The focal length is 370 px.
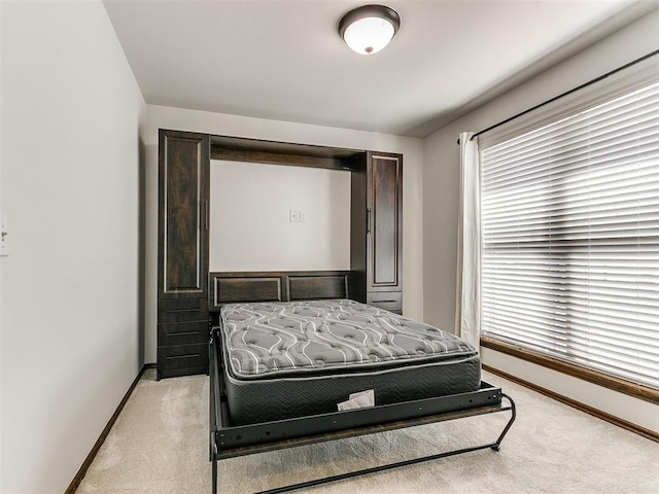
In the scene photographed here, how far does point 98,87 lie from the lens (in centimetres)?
207

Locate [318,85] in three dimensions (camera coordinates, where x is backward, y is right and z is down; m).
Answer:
(-3.20, -0.09, -1.41)

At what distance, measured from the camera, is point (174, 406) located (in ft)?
8.42

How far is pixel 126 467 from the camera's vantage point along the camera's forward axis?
1.81 meters

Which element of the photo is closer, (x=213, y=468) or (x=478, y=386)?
(x=213, y=468)

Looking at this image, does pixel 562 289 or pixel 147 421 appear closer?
pixel 147 421

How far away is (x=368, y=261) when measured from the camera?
3887mm

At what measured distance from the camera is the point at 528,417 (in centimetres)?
238

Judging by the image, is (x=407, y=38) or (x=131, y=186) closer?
(x=407, y=38)

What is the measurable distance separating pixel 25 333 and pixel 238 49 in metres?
2.23

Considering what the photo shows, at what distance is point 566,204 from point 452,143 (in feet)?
5.43

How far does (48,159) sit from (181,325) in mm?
2102

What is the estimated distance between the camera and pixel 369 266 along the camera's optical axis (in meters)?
3.89

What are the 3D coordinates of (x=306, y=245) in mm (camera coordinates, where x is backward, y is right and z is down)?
(-4109, -260, -17)

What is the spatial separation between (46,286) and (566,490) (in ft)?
7.71

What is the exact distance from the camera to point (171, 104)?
360 cm

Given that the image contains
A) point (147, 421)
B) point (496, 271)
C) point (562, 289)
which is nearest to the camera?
point (147, 421)

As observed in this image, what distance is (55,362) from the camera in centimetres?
147

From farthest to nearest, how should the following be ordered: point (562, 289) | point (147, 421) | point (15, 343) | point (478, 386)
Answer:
point (562, 289)
point (147, 421)
point (478, 386)
point (15, 343)

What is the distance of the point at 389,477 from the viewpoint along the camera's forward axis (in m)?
1.72

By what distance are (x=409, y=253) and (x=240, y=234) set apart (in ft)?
6.88

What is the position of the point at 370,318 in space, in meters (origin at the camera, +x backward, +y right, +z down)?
(-2.55, 0.28, 0.50)

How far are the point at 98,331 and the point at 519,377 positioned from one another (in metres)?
3.14
